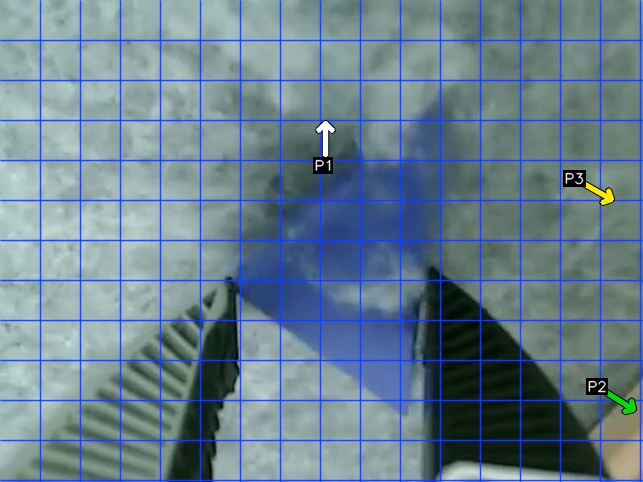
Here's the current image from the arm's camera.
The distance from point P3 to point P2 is 5 cm.
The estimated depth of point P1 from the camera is 10 cm.
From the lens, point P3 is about 11 cm away.
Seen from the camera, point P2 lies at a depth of 13 cm.
